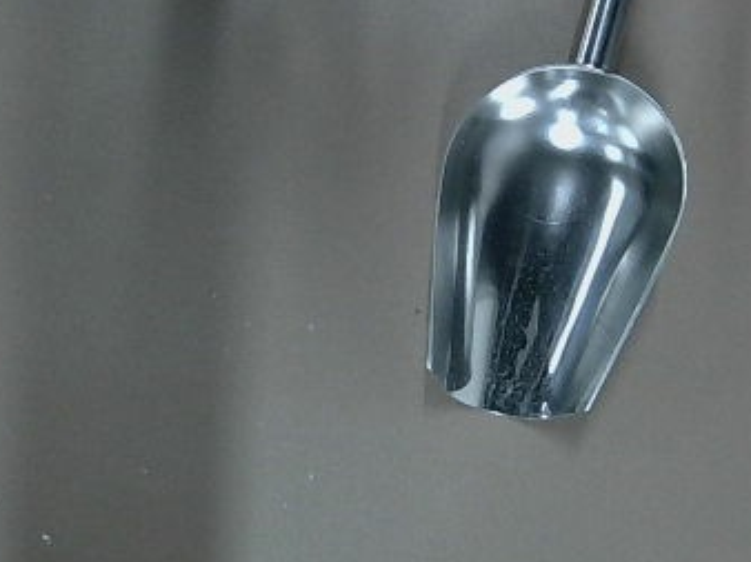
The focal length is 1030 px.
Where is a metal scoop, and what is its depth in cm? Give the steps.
Position in the image: (563, 167)
Edges: (491, 92), (684, 165)
Apparent span = √((684 - 491)² + (165 - 92)²) = 206 px
Real span ≈ 8.3 cm
Depth = focal length · real span / apparent span = 1030 · 8.3 / 206 = 41.5 cm
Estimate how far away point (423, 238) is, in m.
0.448
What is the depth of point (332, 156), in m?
0.448
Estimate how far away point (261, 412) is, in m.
0.442
